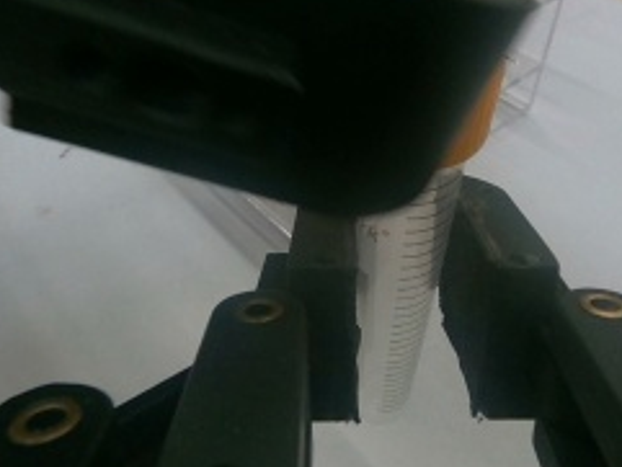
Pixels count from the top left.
Q: As seen in the photo, which lies farther from the camera: the spot at 483,457 or the spot at 130,279? Use a full sentence.
A: Measured from the camera, the farther of the spot at 483,457 and the spot at 130,279 is the spot at 130,279.
Q: Is it the case that the spot at 14,238 is closer to the camera than the spot at 543,331?
A: no
Q: The spot at 481,447 is how far from the camera? Answer in cm. A rough figure will do. Use a full sentence.
A: The spot at 481,447 has a depth from the camera of 18 centimetres.
Q: Is the spot at 465,189 or is the spot at 620,354 the farther one from the camera? Use a full sentence.
A: Of the spot at 465,189 and the spot at 620,354, the one with the larger depth is the spot at 465,189.
